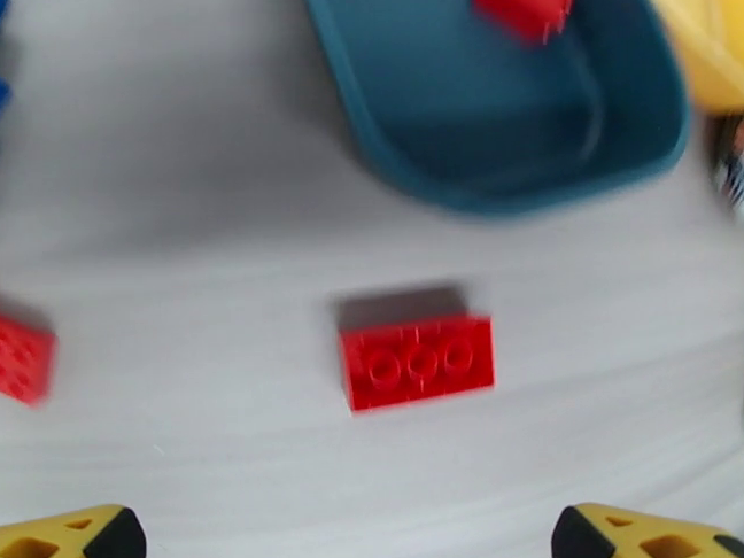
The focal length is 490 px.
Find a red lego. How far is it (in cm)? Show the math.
Location: (418, 361)
Edge pixels: (412, 320), (426, 399)
Span in pixels = √((426 - 412)² + (399 - 320)²) = 80 px
Real span ≈ 3.4 cm
Depth = focal length · real span / span in pixels = 490 · 3.4 / 80 = 20.8 cm
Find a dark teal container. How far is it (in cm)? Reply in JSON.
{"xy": [502, 125], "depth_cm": 20.7}
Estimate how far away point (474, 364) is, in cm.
19.8
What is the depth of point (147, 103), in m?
0.19
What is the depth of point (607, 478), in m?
0.24
